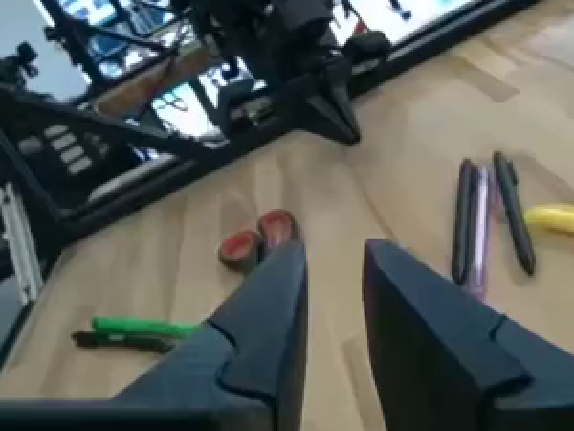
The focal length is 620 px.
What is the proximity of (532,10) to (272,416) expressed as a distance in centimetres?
75.1

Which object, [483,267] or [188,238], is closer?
[483,267]

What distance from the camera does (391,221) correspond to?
0.479 meters

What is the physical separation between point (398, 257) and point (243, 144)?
67.7 cm

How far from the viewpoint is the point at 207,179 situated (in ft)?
2.490

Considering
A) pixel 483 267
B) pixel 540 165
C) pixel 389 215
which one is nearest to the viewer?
pixel 483 267

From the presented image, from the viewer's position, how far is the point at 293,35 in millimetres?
563

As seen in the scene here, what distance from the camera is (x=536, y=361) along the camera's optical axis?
0.067m

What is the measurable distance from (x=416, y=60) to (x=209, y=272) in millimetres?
376

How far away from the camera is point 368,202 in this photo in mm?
523

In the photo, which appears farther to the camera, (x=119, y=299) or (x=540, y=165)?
(x=119, y=299)

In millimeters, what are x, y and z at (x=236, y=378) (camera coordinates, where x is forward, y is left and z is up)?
(63, 5, -16)

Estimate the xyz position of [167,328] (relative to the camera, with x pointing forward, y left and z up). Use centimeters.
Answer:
(48.9, 9.2, -8.6)

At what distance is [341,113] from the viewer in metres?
0.569

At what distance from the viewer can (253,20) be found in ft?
1.909

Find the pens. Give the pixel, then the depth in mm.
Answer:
(481, 215), 419 mm

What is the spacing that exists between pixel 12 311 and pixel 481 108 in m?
0.546

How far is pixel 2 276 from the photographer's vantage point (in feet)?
2.715
